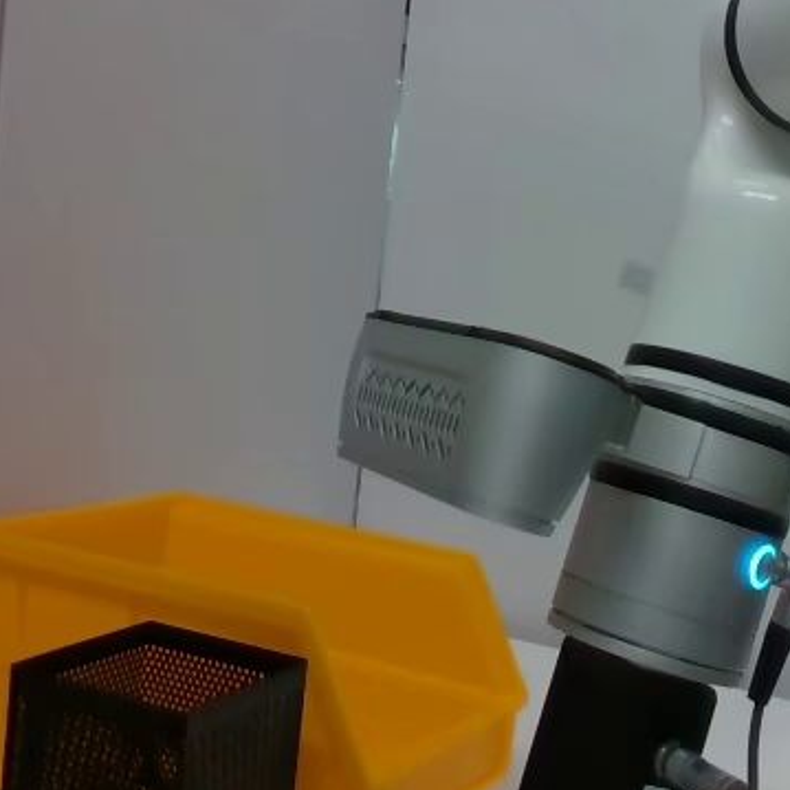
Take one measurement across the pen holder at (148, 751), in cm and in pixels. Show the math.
True span ≈ 9.6 cm
Edge pixels: (5, 747), (298, 747)
Span in the image = 298 − 5 = 293 px
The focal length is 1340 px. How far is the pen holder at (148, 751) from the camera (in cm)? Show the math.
Depth = focal length × true span ÷ span in the image = 1340 × 9.6 ÷ 293 = 43.9 cm
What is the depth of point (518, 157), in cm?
94.9
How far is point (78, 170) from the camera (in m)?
0.660
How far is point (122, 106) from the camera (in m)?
0.684
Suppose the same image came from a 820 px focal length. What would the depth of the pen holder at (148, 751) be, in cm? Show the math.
Depth = focal length × true span ÷ span in the image = 820 × 9.6 ÷ 293 = 26.9 cm
